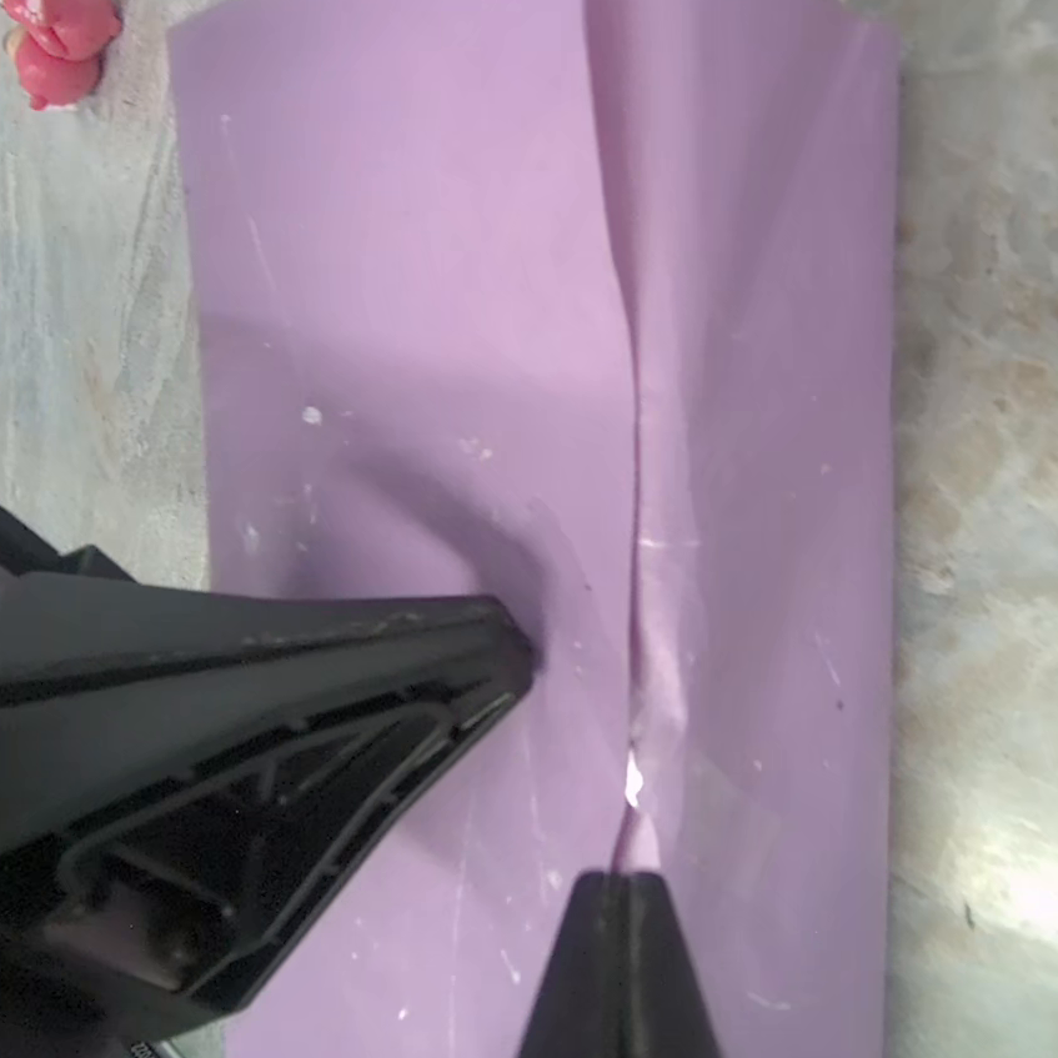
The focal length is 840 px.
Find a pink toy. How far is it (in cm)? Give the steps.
Location: (60, 6)
Opposite edges: (9, 35), (117, 14)
Apparent span = √((117 - 9)² + (35 - 14)²) = 110 px
True span ≈ 4.5 cm
Depth = focal length × true span / apparent span = 840 × 4.5 / 110 = 34.4 cm
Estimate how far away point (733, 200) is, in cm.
11.6
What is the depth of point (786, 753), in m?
0.139
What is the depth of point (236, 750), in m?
0.119
